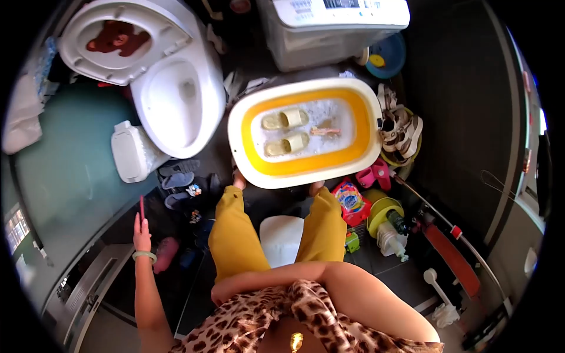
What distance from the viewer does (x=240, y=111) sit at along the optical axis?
0.807 m

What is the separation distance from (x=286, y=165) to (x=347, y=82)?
0.516m

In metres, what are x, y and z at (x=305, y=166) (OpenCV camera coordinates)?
(0.152, -0.045, 0.891)

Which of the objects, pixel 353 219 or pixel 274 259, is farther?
pixel 274 259

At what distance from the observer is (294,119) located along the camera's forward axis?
2.982 ft

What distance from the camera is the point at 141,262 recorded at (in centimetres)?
33.2

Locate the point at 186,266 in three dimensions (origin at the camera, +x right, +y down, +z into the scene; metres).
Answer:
(-0.674, 0.691, 1.128)

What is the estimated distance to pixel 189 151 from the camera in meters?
0.678

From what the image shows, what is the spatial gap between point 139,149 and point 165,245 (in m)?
0.915

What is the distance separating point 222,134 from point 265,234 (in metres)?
0.688

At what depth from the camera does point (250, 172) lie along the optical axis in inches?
35.33

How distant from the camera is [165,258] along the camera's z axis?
1114 millimetres

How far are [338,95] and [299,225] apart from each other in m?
0.740

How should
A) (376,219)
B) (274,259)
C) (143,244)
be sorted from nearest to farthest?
(143,244), (376,219), (274,259)

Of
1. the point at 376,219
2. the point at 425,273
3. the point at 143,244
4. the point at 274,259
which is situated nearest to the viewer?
the point at 143,244

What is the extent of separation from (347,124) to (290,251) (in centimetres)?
83.1

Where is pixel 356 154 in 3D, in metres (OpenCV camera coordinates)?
(0.436, -0.115, 0.895)

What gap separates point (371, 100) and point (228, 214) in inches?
32.41

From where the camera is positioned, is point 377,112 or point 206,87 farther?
point 377,112

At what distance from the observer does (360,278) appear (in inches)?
9.20

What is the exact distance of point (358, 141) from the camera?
3.026 feet

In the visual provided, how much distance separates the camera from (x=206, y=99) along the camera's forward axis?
0.587m

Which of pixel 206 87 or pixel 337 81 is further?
pixel 337 81
